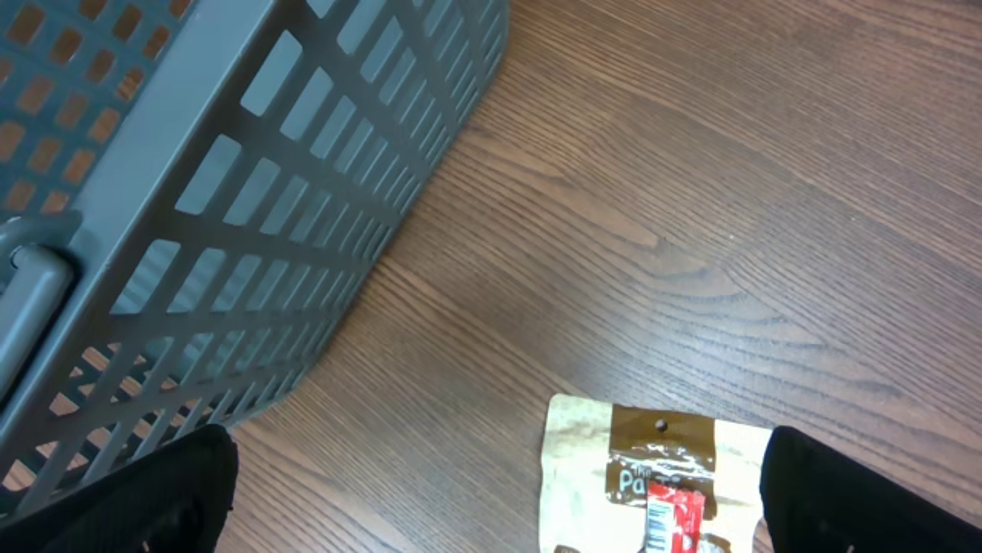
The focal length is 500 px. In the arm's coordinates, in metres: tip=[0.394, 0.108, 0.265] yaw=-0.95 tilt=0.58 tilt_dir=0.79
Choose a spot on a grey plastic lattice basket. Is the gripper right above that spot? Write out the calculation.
Grey plastic lattice basket: pixel (230, 129)
Where the gripper would land: (532, 365)
Error right in the image ~ -0.080 m
Error up in the image ~ 0.081 m
Image right, in the arm's axes = (cos(yaw), sin(yaw)) = (cos(-0.95), sin(-0.95)) = (0.582, -0.813)
Image up, in the arm's axes = (-sin(yaw), cos(yaw)) = (0.813, 0.582)
Move = error right * image right + error up * image up = -0.080 * (0.582, -0.813) + 0.081 * (0.813, 0.582) = (0.019, 0.112) m
New position = tip + move = (0.394, 0.108) + (0.019, 0.112) = (0.413, 0.220) m
Distance to move = sqrt(0.019**2 + 0.112**2) = 0.114 m
Lined up (within 0.02 m)? 0.114 >= 0.02, so no
